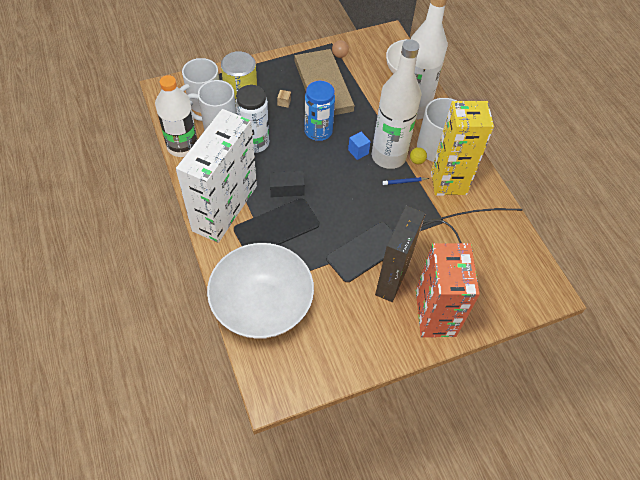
The jar at (319, 110) is how far from the camera? [feet] Round it. Write numbers in words.
four feet
Which of the spot at pixel (444, 303) and the bottle at (175, 118) is at the greater distance from the camera?
the bottle at (175, 118)
does the spot at pixel (578, 84) sit closer to the lens than the spot at pixel (38, 405) does
True or false?
false
Need the camera-distance difference: the spot at pixel (3, 113) minus the spot at pixel (173, 112). [feet] Round it. Write numbers in words.
four feet
Give me the depth of the spot at pixel (586, 341). [feet] Round it. Write numbers in words.
six feet
